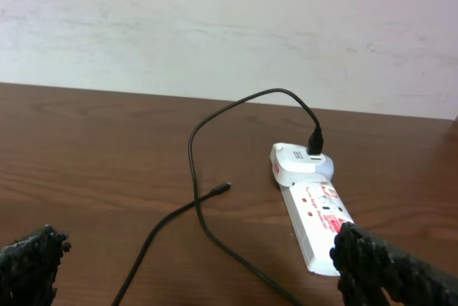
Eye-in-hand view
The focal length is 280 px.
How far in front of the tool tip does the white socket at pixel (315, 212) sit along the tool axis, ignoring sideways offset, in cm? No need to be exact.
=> 19
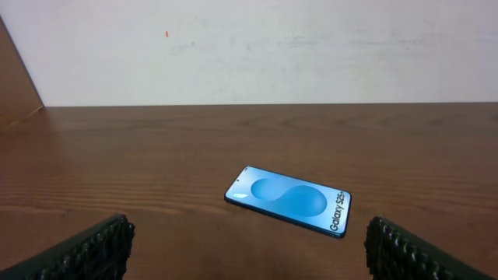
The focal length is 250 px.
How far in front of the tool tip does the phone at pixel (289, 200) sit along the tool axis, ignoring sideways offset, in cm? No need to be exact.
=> 19
